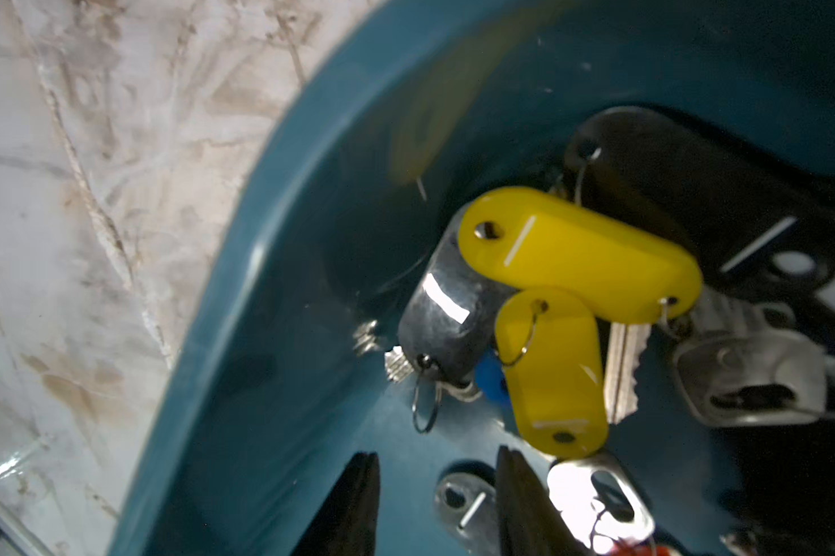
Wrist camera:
how long the yellow tag seen at (531, 240) is? Use inches. Just the number.
1.9
How far should the jaws open to grab the yellow tag seen at (531, 240)? Use inches. Just the number.
0.6
